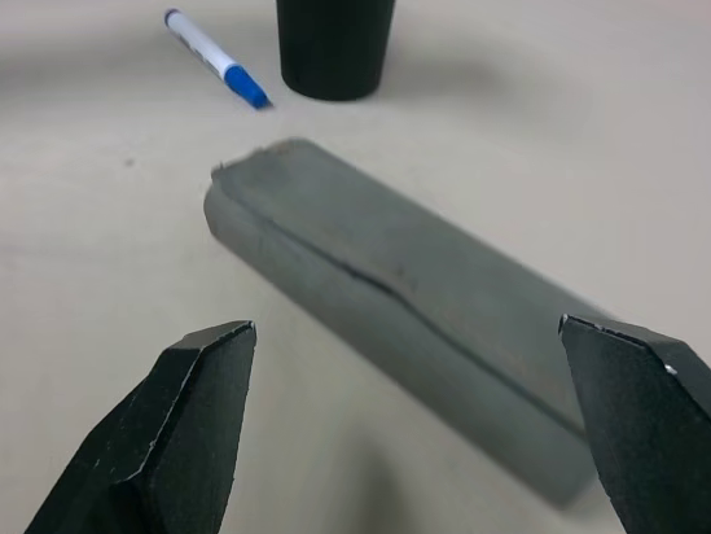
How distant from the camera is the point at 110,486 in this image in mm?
55

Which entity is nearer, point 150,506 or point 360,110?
point 150,506

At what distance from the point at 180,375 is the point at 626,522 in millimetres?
70

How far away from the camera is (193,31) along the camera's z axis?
257 millimetres

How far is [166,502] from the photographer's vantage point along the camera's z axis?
0.060 m

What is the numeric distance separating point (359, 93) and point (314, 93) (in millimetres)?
21

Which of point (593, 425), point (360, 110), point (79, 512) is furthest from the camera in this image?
point (360, 110)

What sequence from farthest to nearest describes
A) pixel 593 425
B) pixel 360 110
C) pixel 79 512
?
pixel 360 110, pixel 593 425, pixel 79 512

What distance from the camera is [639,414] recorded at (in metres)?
0.074

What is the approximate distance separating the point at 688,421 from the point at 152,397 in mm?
70

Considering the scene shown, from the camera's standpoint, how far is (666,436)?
68 mm

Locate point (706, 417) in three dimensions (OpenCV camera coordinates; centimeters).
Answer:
(4.3, 1.9, 6.2)

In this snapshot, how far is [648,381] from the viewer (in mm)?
73

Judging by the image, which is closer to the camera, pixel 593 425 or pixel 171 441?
pixel 171 441

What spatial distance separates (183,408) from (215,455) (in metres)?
0.016

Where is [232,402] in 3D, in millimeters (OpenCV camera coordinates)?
(-22, 25, 92)

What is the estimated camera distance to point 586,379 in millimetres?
92

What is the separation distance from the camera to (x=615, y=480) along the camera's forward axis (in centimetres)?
7.9

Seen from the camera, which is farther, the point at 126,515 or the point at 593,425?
the point at 593,425

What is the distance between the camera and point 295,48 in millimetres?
222

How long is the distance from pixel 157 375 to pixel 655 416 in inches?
2.76

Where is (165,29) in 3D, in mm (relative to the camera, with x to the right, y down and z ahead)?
(-102, -127, 274)
